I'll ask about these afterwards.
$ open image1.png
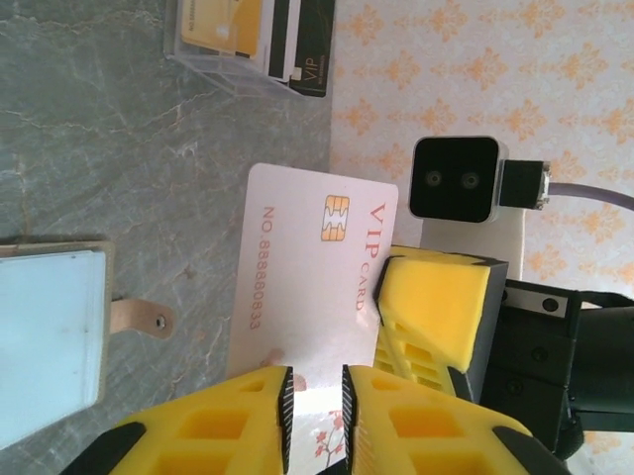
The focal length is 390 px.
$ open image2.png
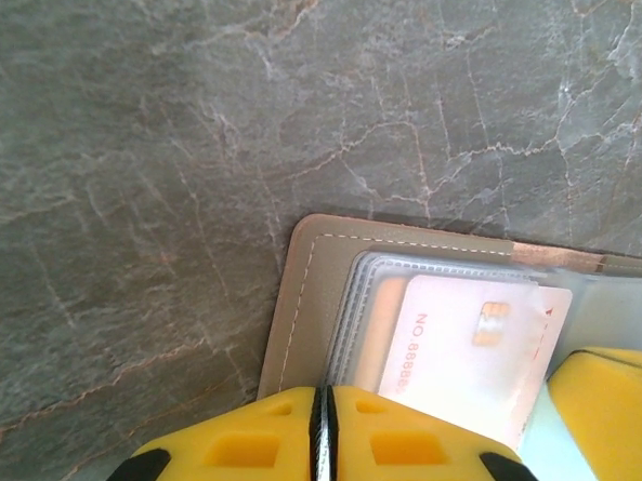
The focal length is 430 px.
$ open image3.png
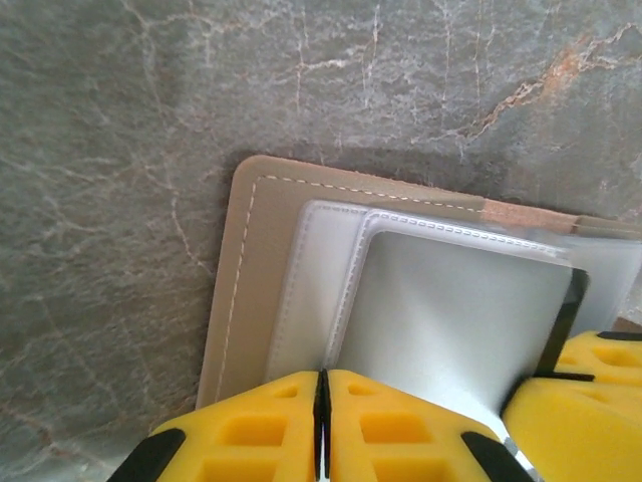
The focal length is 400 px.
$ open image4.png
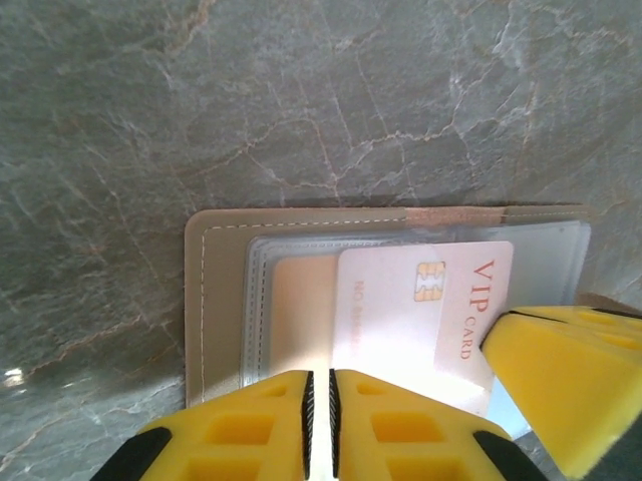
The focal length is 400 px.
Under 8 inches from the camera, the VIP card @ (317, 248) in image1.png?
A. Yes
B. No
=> A
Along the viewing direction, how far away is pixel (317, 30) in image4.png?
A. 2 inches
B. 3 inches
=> B
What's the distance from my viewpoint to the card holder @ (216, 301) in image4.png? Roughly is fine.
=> 4 inches
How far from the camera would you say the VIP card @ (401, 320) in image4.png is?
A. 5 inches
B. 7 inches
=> A
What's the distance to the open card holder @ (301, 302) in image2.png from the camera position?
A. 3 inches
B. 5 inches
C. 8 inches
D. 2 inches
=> A
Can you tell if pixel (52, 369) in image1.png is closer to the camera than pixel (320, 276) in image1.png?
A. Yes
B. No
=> B
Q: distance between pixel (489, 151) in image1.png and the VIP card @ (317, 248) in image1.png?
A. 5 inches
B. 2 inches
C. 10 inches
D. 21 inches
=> A
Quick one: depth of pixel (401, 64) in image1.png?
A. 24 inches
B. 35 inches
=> A
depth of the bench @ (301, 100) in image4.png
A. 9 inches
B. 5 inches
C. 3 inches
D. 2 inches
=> C
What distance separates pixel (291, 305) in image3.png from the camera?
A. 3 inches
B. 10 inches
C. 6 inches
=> A
